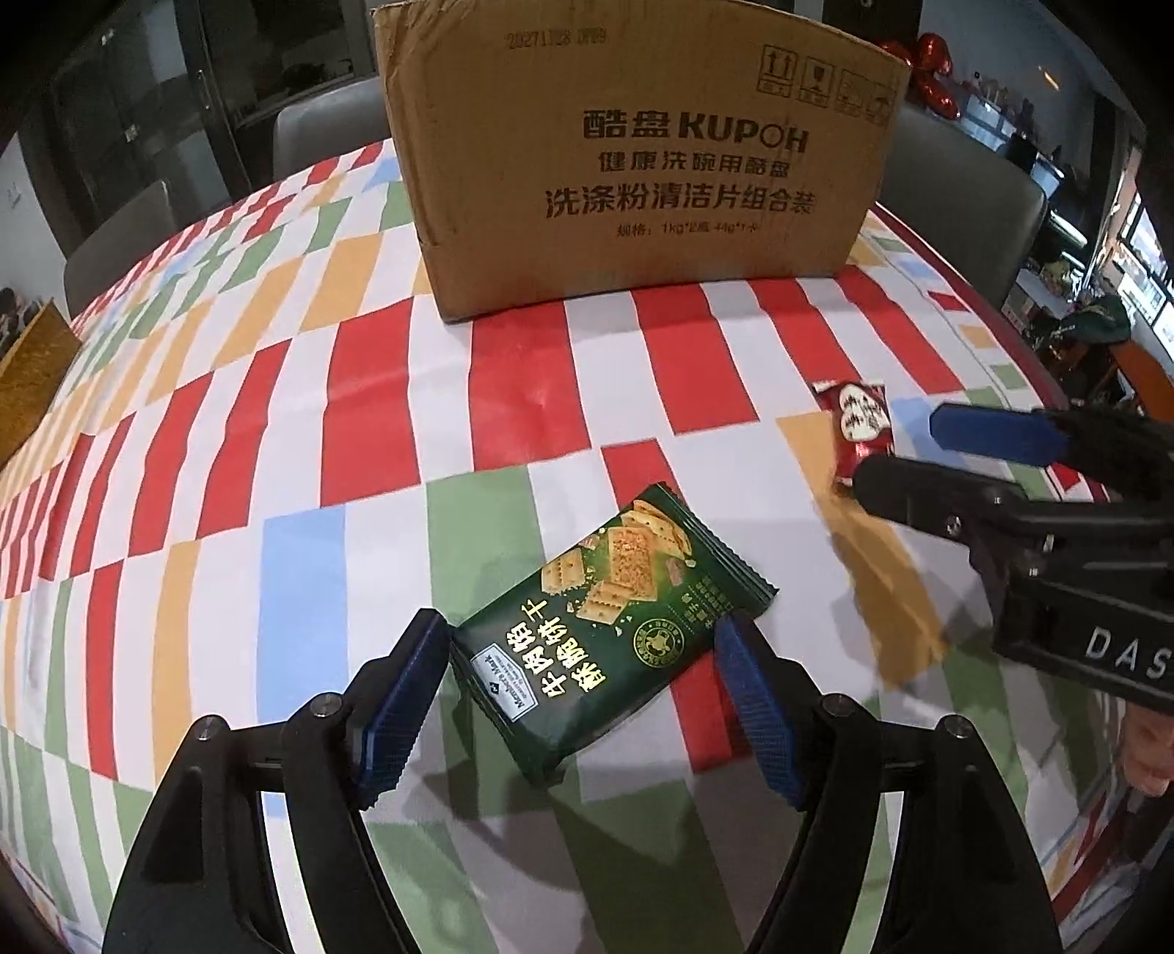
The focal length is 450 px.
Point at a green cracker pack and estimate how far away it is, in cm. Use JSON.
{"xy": [596, 630], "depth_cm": 11.6}
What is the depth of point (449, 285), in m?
0.17
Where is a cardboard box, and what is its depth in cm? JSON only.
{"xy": [577, 147], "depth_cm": 12.9}
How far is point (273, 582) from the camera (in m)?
0.13
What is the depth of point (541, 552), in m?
0.14
